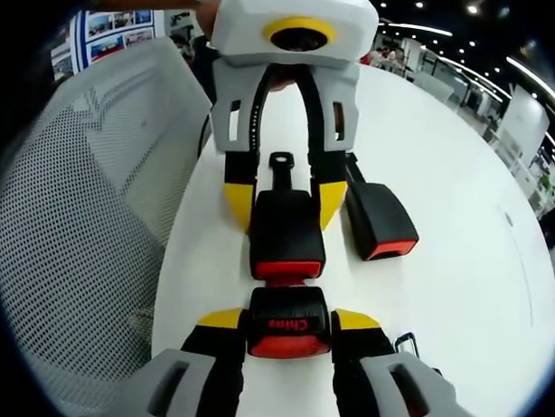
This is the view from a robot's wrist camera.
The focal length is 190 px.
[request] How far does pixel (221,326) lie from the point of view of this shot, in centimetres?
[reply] 7.8cm.
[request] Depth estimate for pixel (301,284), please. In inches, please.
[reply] 5.0in.
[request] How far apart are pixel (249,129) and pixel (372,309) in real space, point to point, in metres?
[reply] 0.165m.
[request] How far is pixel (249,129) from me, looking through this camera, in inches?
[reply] 4.8in.
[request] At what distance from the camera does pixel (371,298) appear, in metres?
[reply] 0.131m.
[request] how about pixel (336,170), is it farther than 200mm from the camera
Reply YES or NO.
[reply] NO.
